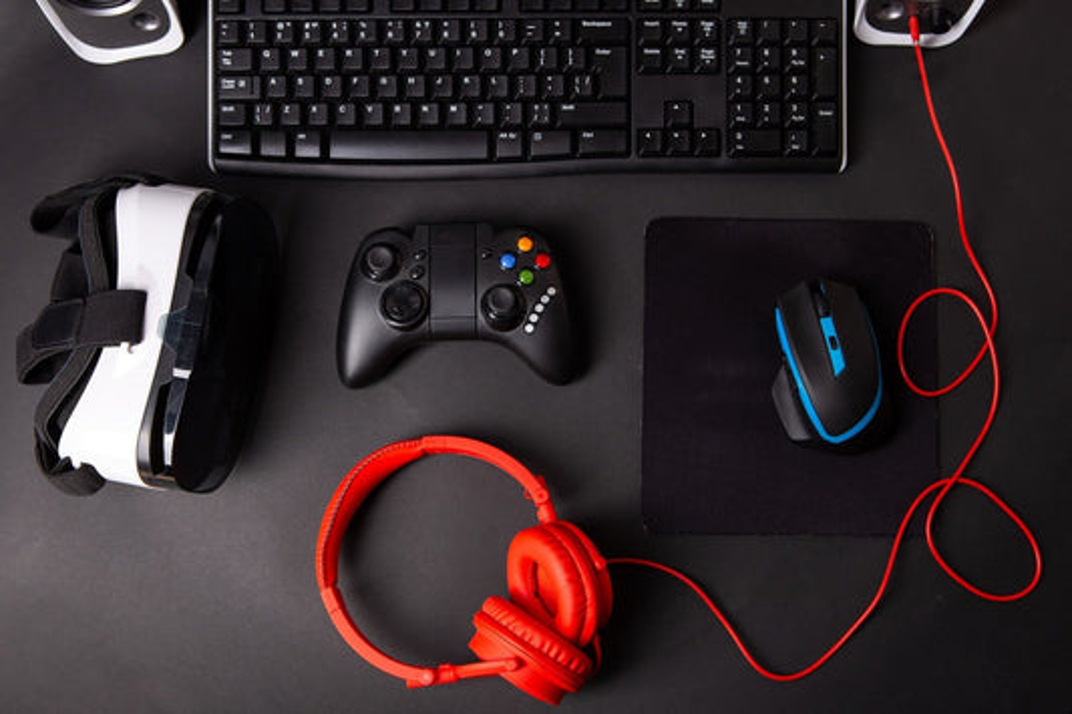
the red headphones camera depth: 88.5cm
measured depth of the vr headset: 87.6cm
the black and blue computer mouse distance to camera: 88.2cm
the black game controller depth estimate: 91.8cm
measured distance the black game controller near (453, 298) to the vr headset near (149, 332): 19.6cm
the headphone headband depth estimate: 91.4cm
